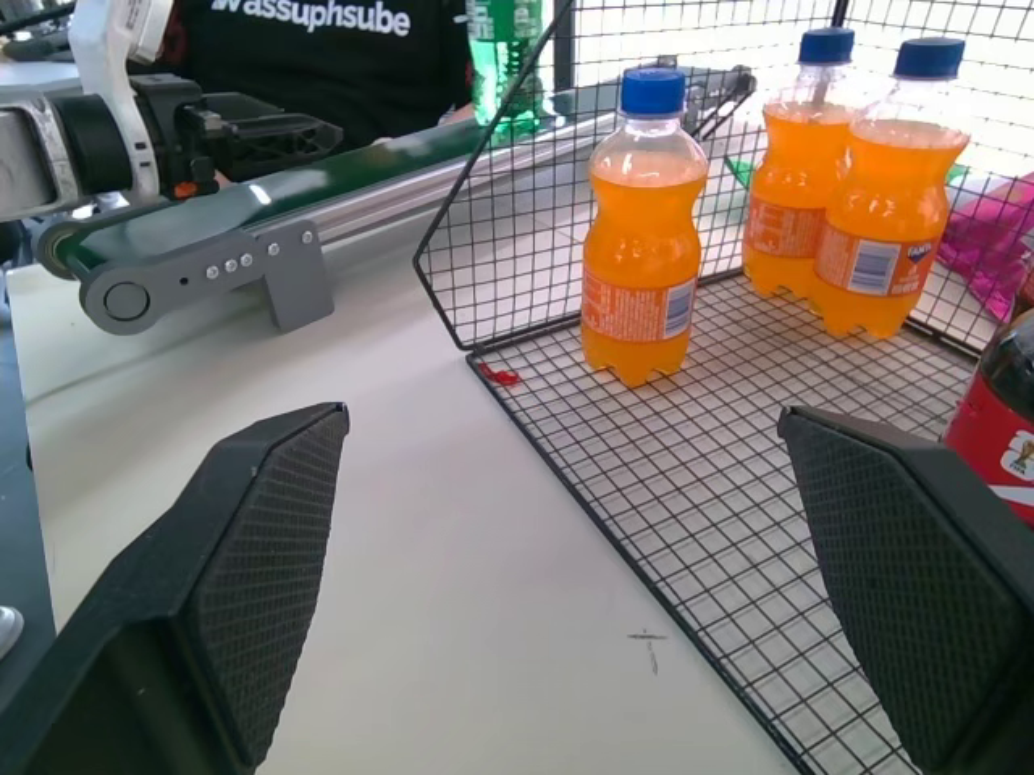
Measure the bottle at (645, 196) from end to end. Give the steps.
True size ≈ 16.2 cm
Opposite edges: (632, 386), (655, 67)
Size in pixels = √((655 - 632)² + (386 - 67)²) = 320 px
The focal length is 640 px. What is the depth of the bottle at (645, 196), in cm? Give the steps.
Depth = focal length · true size / size in pixels = 640 · 16.2 / 320 = 32.4 cm
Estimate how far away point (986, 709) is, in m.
0.06
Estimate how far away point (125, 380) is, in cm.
39.1
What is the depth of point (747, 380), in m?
0.36
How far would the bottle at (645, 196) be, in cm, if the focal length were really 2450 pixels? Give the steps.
Depth = focal length · true size / size in pixels = 2450 · 16.2 / 320 = 124.0 cm
